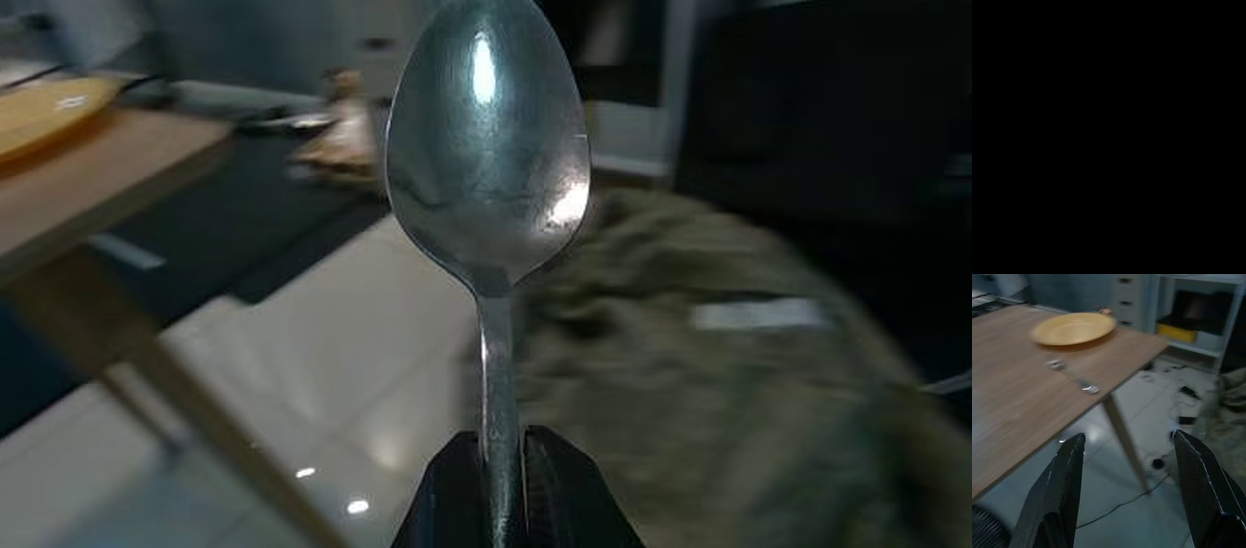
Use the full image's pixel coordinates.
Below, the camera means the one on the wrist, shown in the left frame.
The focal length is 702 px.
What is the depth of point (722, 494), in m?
0.534
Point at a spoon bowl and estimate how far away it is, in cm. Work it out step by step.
Position in the image: (489, 129)
Edges: (386, 139), (588, 139)
Span in pixels = 588 − 386 = 202 px
True span ≈ 4.0 cm
Depth = focal length × true span / span in pixels = 702 × 4.0 / 202 = 13.9 cm
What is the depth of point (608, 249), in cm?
68.6
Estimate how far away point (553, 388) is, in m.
0.661
